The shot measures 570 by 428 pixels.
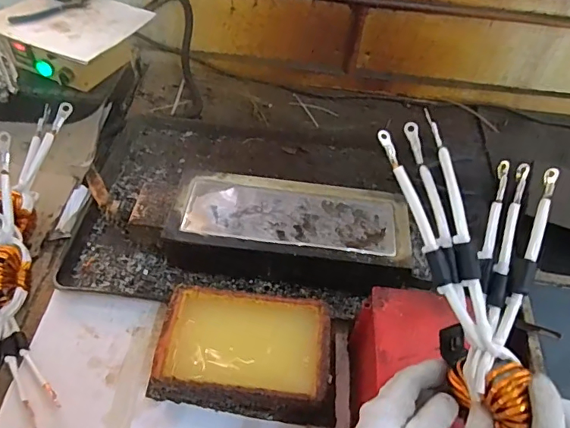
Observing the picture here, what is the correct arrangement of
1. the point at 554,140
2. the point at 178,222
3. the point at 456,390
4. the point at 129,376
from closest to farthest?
the point at 456,390 → the point at 129,376 → the point at 178,222 → the point at 554,140

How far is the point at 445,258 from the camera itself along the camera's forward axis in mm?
396

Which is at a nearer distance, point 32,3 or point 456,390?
point 456,390

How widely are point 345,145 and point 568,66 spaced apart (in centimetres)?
51.8

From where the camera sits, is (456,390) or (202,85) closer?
(456,390)

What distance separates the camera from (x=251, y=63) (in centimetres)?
106.4

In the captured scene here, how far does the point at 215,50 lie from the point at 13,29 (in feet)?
1.27

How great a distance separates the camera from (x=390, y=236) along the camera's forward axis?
0.66m

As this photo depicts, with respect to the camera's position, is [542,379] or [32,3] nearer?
[542,379]

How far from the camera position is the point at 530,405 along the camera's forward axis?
1.190ft

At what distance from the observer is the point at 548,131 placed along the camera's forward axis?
1.03 m

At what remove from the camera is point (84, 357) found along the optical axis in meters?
0.60

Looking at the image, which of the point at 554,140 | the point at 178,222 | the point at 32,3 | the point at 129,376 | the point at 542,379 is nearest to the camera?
the point at 542,379

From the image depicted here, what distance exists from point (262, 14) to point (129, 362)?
2.432 ft

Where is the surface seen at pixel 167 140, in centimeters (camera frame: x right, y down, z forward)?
(-21.8, -13.5, 88.7)

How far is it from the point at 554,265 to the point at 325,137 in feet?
1.51

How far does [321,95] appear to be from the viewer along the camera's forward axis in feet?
3.42

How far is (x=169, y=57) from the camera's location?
1067 millimetres

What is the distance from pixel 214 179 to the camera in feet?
2.36

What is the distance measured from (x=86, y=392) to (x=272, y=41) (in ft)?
2.57

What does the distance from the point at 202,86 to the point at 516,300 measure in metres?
0.81

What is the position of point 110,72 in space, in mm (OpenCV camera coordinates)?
(-338, -273, 929)

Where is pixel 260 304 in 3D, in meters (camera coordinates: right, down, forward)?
(-0.032, 0.116, 0.605)
